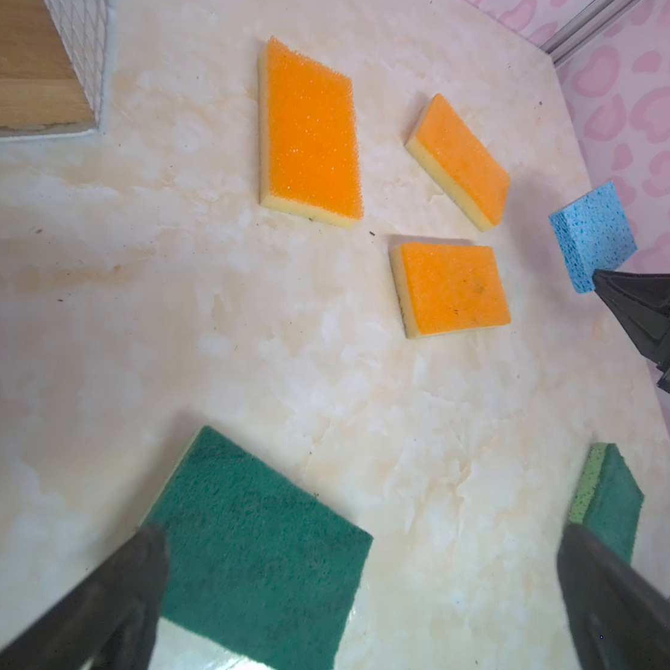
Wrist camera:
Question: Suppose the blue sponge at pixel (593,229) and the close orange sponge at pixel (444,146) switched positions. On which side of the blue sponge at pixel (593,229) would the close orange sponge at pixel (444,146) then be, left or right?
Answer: right

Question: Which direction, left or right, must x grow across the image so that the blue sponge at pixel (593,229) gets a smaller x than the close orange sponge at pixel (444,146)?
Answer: left

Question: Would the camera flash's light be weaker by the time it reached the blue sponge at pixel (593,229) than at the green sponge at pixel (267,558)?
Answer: yes

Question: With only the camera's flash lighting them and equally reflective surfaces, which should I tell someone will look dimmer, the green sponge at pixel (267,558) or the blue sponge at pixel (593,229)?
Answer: the blue sponge

